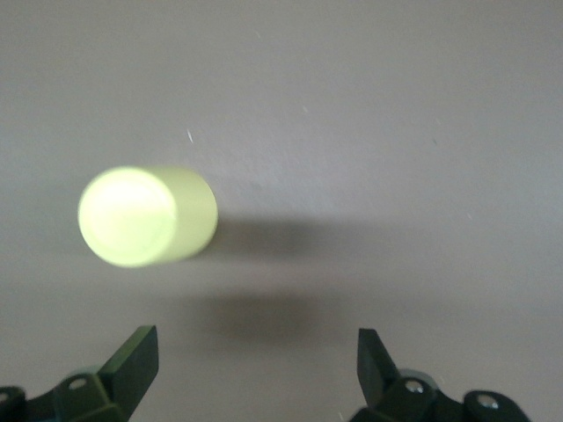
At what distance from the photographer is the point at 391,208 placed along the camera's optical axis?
0.277m

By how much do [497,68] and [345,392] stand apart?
0.295m

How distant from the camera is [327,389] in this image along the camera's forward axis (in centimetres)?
28.0

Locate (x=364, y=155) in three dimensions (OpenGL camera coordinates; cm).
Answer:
(6.5, 4.6, -27.5)

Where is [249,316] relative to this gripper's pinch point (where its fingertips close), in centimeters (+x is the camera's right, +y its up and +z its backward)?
(-1.7, -2.5, -11.3)

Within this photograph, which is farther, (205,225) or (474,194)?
(474,194)

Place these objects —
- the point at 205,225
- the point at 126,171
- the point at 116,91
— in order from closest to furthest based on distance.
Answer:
the point at 126,171, the point at 205,225, the point at 116,91

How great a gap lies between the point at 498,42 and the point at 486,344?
9.84 inches

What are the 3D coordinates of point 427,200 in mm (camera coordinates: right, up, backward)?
(118, 10, -278)

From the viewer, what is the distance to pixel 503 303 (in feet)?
0.926

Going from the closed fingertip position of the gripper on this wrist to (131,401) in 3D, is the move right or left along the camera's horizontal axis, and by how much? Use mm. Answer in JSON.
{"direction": "left", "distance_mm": 45}

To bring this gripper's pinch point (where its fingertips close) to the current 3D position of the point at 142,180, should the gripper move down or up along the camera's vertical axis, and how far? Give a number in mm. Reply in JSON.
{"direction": "up", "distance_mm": 77}

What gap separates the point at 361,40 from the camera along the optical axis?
272 millimetres

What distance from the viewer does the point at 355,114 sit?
10.79 inches

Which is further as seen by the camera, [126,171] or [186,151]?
[186,151]

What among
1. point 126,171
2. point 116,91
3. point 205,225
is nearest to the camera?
point 126,171

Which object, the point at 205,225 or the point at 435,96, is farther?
the point at 435,96

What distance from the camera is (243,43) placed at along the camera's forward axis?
0.885ft

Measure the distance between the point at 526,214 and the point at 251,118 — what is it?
241mm

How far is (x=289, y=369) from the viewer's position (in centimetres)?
27.9

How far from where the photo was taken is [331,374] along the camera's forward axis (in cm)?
28.0

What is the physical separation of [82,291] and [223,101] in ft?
0.626

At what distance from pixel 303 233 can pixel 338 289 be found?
5.4 cm

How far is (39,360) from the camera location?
27.3 centimetres

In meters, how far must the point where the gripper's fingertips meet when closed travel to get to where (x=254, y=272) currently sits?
0.113

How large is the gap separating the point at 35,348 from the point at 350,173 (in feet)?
0.956

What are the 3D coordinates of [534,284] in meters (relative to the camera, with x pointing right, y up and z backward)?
(0.210, -0.061, -0.283)
